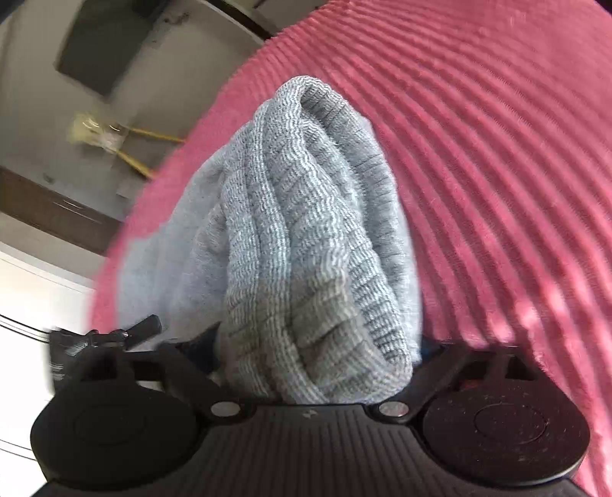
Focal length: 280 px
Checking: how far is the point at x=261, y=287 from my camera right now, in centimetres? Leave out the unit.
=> 8.5
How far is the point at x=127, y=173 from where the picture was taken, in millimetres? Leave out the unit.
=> 2518
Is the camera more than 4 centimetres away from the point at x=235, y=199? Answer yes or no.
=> Yes.
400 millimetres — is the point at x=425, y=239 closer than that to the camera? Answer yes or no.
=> Yes.
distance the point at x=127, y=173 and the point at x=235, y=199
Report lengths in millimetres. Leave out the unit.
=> 3320
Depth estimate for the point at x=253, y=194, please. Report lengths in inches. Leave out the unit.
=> 3.7
